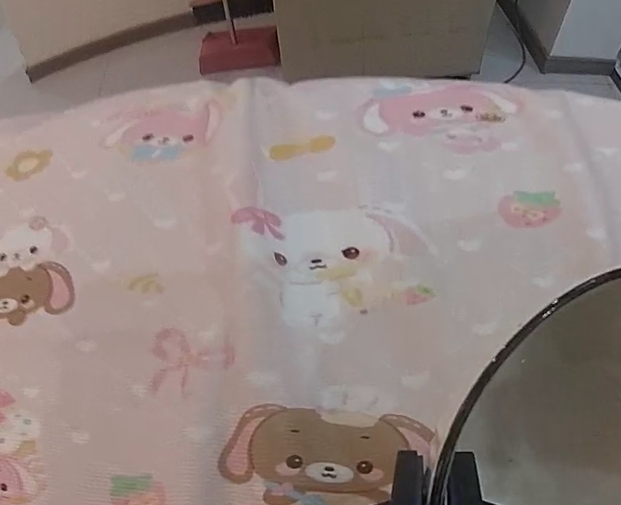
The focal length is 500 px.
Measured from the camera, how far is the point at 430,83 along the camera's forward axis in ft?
0.925

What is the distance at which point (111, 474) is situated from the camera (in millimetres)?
187

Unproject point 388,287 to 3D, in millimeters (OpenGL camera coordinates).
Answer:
(34, -15, -215)

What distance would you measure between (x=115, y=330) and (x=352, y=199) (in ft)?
0.423

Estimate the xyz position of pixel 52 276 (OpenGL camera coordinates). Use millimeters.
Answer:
(-139, -7, -241)

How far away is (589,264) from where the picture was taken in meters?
0.212

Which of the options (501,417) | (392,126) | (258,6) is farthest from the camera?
(258,6)

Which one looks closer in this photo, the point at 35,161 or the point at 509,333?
the point at 509,333

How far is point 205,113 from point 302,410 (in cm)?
18.1

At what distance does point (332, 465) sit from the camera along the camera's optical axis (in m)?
0.178

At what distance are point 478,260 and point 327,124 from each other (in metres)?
0.112

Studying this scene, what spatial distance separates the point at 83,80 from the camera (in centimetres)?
147.5

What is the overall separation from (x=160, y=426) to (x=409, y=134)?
189mm

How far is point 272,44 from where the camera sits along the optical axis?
4.302 feet

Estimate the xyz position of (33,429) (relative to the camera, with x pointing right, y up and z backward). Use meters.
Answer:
(-0.137, -0.074, -0.200)

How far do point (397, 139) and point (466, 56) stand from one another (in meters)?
1.084

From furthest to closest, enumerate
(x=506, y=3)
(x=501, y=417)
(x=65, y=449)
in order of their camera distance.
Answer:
1. (x=506, y=3)
2. (x=65, y=449)
3. (x=501, y=417)

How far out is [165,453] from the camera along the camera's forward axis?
0.188m

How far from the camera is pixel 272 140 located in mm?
264

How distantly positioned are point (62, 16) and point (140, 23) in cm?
27.8

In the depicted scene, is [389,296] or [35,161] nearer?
[389,296]

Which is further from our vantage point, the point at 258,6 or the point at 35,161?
the point at 258,6

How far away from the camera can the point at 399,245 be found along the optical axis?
22.6 cm
